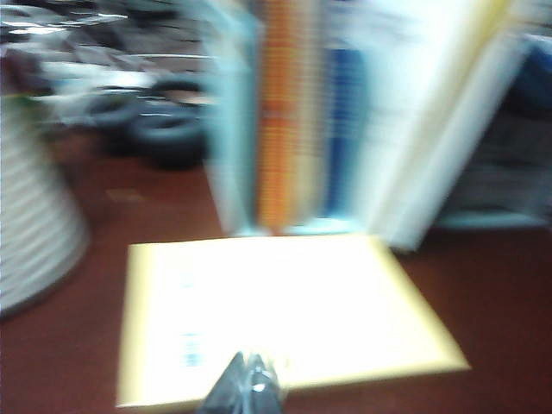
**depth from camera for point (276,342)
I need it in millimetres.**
Roughly 241 millimetres.

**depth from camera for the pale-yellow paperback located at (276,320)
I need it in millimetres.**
Roughly 255 millimetres.

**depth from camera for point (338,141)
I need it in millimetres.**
Roughly 329 millimetres.

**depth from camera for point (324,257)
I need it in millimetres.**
Roughly 316 millimetres.

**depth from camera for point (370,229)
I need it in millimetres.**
Roughly 353 millimetres.

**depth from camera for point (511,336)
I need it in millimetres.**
Roughly 267 millimetres.

